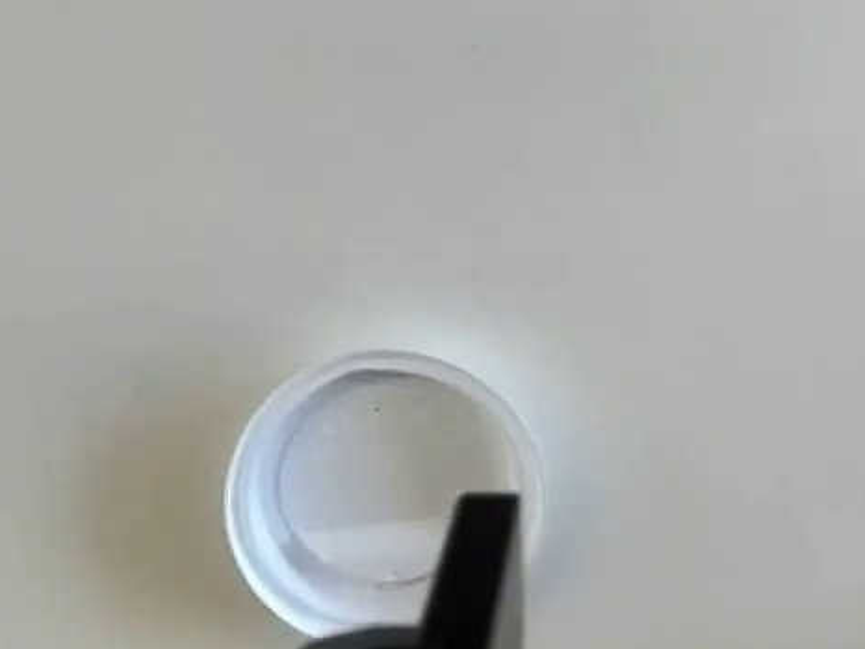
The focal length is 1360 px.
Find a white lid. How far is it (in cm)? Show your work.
Location: (385, 434)
Opposite edges: (240, 565), (509, 408)
Apparent size = sqrt((509 - 240)**2 + (565 - 408)**2) = 311 px
Real size ~ 9.3 cm
Depth = focal length * real size / apparent size = 1360 * 9.3 / 311 = 40.7 cm
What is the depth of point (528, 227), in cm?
39.6
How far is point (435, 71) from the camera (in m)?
0.376
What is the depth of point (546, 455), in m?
0.420
